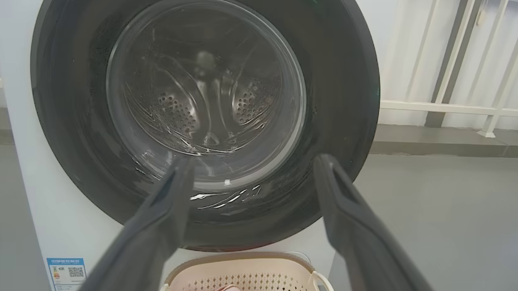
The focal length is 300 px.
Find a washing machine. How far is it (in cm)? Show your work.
Location: (194, 14)
Opposite edges: (5, 98), (379, 98)
Span in the image = 379 - 5 = 374 px
Actual span ≈ 56.1 cm
Distance from the camera = focal length · actual span / span in the image = 300 · 56.1 / 374 = 45.0 cm
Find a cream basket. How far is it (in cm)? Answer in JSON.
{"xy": [274, 277], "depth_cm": 65.4}
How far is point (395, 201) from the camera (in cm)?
116.1
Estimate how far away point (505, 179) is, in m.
1.433
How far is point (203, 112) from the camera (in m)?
0.568
